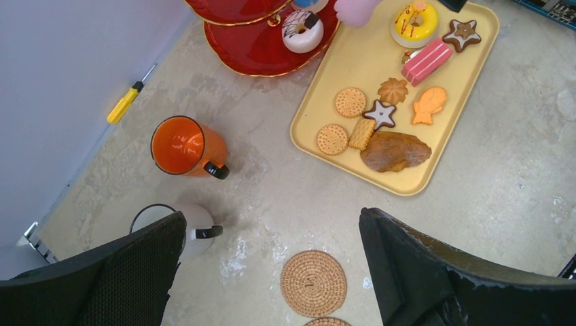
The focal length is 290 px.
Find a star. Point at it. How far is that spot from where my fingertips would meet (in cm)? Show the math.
Where the fingertips would meet: pixel (276, 215), depth: about 14.8 cm
Star: pixel (378, 113), depth: about 44.1 cm
Forward = object depth - fingertip depth = 44.1 - 14.8 = 29.3 cm
Right of the fingertips: about 13.8 cm
Down from the fingertips: about -10.3 cm
Distance = sqrt(forward^2 + right^2 + down^2) = sqrt(29.3^2 + 13.8^2 + (-10.3)^2) = 34.0 cm
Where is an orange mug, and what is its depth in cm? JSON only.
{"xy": [187, 145], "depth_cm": 49.0}
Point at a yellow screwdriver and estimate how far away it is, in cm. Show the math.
Position in the image: (125, 102)
Edge pixels: (109, 123), (154, 64)
Span in the image = sqrt((154 - 109)^2 + (123 - 64)^2) = 74 px
Actual span: about 14.1 cm
Distance from the camera = focal length * actual span / span in the image = 290 * 14.1 / 74 = 55.3 cm
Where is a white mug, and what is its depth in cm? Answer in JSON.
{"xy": [202, 231], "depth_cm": 39.7}
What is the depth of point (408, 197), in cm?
43.0
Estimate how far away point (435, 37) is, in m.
0.442
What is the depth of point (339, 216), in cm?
44.6
